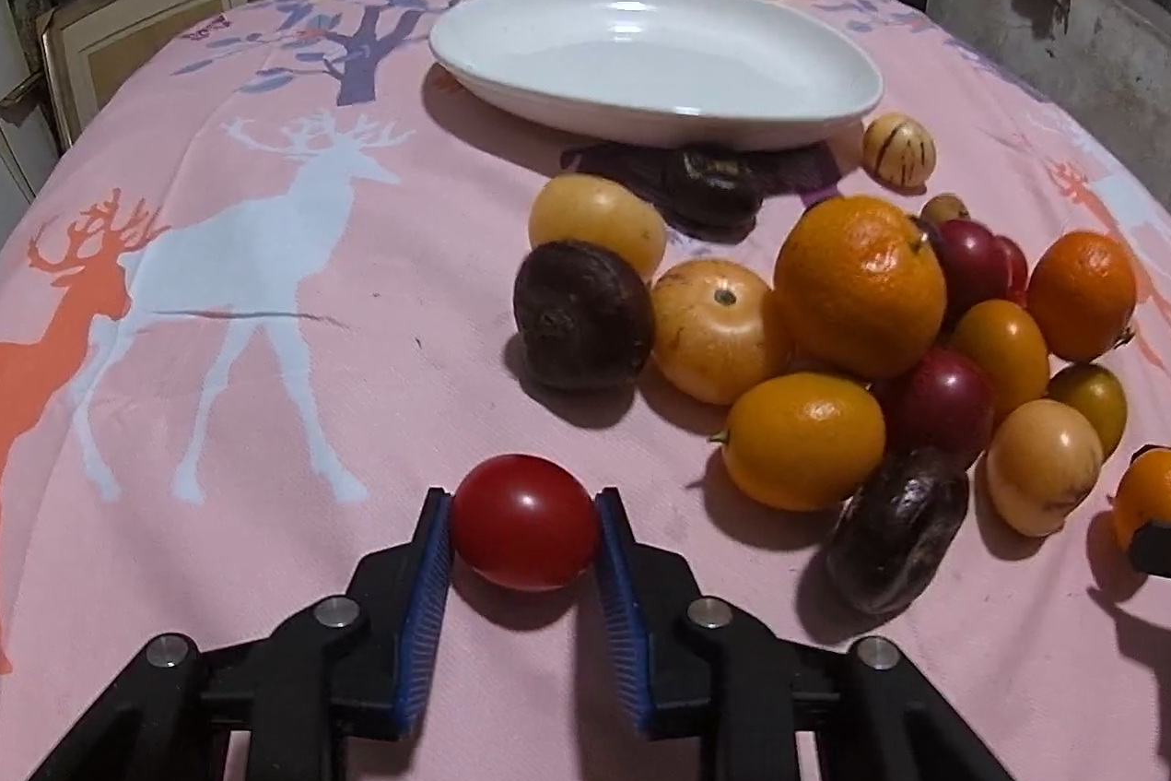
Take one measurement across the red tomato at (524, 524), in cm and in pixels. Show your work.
Physical span ≈ 2.8 cm
Edges: (514, 590), (536, 456)
Span in pixels = √((536 - 514)² + (590 - 456)²) = 136 px
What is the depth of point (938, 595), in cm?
11.1
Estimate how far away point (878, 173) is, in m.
0.23
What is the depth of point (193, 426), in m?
0.15
